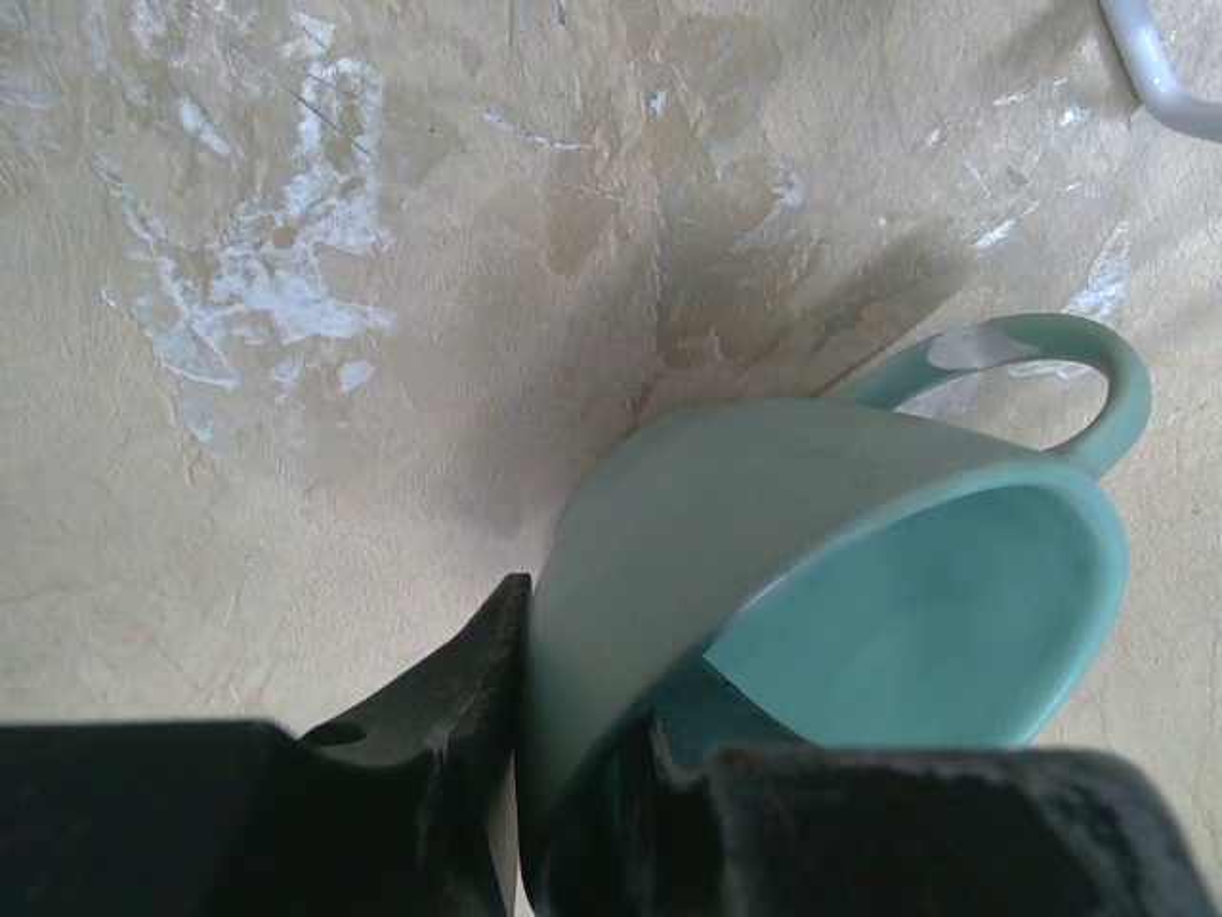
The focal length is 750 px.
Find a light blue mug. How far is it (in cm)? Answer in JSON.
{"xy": [898, 631], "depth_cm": 12.0}
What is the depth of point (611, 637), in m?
0.09
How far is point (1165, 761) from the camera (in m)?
0.21
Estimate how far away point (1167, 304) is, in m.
0.14
